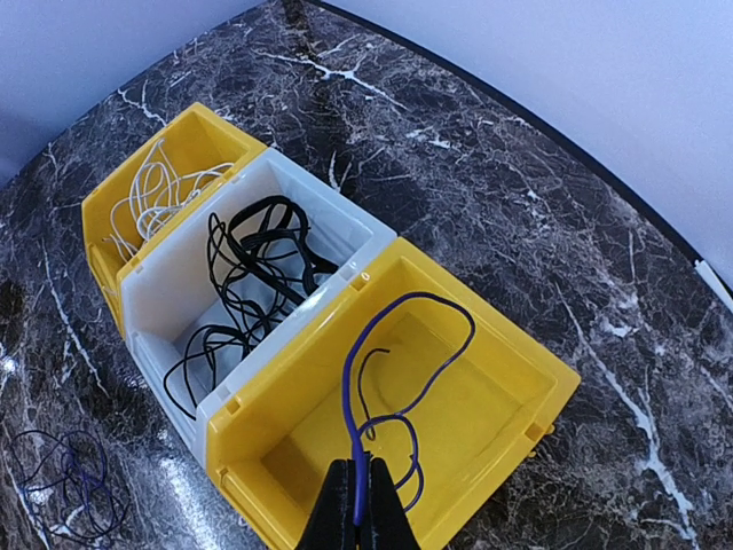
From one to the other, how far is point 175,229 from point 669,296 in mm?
365

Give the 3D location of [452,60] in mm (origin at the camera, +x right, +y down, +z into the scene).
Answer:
(118, -261, 416)

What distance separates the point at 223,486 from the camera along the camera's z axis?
20.2 centimetres

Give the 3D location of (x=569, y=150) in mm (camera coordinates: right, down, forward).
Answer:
(202, -118, 320)

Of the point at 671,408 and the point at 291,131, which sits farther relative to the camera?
the point at 291,131

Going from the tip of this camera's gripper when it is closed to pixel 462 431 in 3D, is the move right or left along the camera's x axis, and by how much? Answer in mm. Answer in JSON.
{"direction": "right", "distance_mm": 66}

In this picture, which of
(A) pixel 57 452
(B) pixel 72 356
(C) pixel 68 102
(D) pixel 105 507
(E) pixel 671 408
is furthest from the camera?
(C) pixel 68 102

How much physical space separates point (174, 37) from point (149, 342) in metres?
0.623

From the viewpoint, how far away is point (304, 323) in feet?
0.639

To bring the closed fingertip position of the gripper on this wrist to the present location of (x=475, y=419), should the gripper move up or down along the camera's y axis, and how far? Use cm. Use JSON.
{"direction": "down", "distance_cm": 3.8}

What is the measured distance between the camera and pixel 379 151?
34.6cm

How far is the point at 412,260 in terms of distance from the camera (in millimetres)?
199

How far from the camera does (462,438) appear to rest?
223 millimetres

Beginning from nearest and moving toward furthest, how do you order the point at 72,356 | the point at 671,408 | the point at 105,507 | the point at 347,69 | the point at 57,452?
the point at 671,408 → the point at 105,507 → the point at 57,452 → the point at 72,356 → the point at 347,69

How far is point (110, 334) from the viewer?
0.310 metres

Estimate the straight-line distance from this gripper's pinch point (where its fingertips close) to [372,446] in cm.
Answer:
14.9

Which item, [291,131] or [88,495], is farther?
[291,131]

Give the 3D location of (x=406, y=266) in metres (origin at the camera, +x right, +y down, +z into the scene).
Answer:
(0.026, -0.005, 0.203)

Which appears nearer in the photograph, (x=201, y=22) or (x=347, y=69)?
(x=347, y=69)

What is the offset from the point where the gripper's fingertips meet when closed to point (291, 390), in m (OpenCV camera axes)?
(-0.035, 0.010, 0.110)

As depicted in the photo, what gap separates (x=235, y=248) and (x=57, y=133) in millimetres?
629

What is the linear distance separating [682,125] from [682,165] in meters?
0.036

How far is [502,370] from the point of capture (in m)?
0.208

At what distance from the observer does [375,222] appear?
0.215m

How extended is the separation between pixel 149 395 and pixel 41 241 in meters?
0.309

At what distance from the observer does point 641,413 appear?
0.205 m

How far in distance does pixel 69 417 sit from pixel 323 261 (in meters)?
0.279
